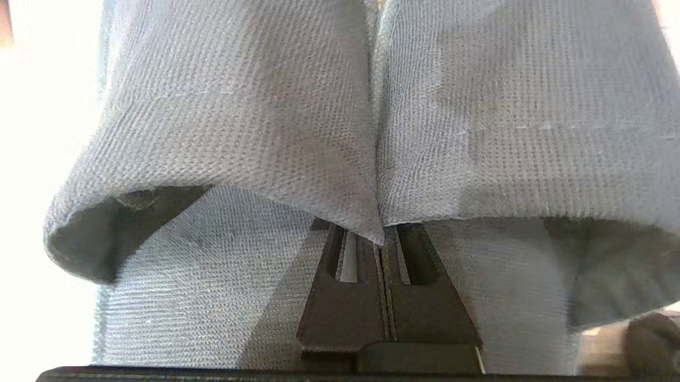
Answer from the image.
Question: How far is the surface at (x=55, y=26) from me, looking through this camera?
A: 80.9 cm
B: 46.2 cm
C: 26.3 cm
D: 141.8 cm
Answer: B

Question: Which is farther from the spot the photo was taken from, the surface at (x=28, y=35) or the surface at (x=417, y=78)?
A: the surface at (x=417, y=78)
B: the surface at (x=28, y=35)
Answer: B

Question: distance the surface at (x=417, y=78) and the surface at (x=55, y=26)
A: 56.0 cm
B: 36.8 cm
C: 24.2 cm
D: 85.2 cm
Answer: A

